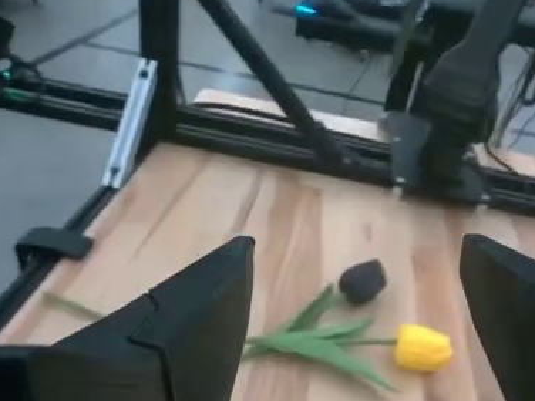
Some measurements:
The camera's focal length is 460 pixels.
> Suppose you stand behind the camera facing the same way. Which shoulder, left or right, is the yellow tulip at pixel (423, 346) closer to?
Right
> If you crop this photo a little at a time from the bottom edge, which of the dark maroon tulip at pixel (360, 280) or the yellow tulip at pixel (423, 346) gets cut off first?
The yellow tulip
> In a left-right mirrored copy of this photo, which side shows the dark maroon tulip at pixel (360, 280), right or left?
Left
